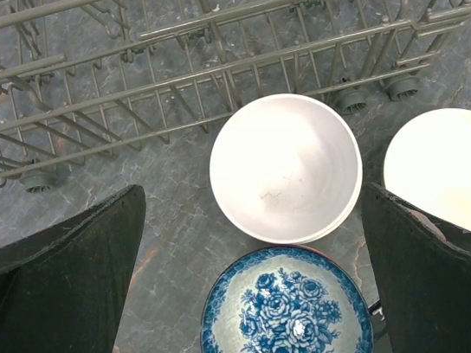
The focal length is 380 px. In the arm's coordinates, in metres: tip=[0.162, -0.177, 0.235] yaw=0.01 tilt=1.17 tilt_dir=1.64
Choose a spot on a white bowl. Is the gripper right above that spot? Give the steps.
White bowl: at (284, 162)
Going straight down, the gripper lands at: (276, 222)
Offset right in the picture ≈ 0.006 m
Offset up in the picture ≈ 0.052 m
Picture right, in the arm's axes = (cos(yaw), sin(yaw)) = (cos(0.01), sin(0.01)) = (1.000, 0.010)
Picture up, in the arm's axes = (-sin(yaw), cos(yaw)) = (-0.010, 1.000)
Move = offset right * picture right + offset up * picture up = 0.006 * (1.000, 0.010) + 0.052 * (-0.010, 1.000) = (0.005, 0.052) m
Goal = tip + move = (0.162, -0.177) + (0.005, 0.052) = (0.167, -0.125) m
Length of the move = sqrt(0.005^2 + 0.052^2) = 0.052 m
Lined up (within 0.02 m)? 0.052 >= 0.02, so no
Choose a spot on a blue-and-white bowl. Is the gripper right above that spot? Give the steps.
Blue-and-white bowl: at (284, 307)
Going straight down, the gripper lands at: (276, 222)
Offset right in the picture ≈ 0.002 m
Offset up in the picture ≈ -0.065 m
Picture right, in the arm's axes = (cos(yaw), sin(yaw)) = (cos(0.01), sin(0.01)) = (1.000, 0.010)
Picture up, in the arm's axes = (-sin(yaw), cos(yaw)) = (-0.010, 1.000)
Move = offset right * picture right + offset up * picture up = 0.002 * (1.000, 0.010) + (-0.065) * (-0.010, 1.000) = (0.003, -0.065) m
Goal = tip + move = (0.162, -0.177) + (0.003, -0.065) = (0.165, -0.242) m
Length of the move = sqrt(0.003^2 + (-0.065)^2) = 0.065 m
Lined up (within 0.02 m)? 0.065 >= 0.02, so no
